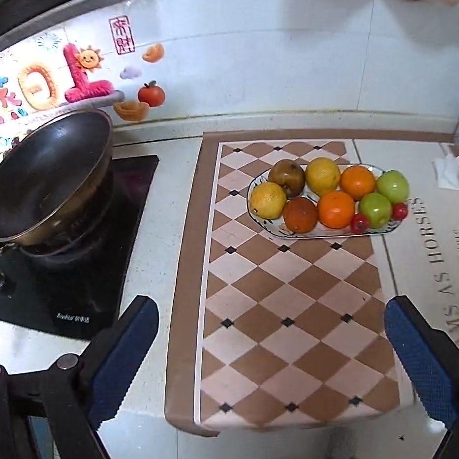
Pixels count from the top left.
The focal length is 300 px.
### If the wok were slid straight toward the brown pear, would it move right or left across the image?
right

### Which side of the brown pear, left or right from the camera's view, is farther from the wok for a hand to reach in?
right

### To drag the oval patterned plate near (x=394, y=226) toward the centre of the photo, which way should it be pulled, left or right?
left

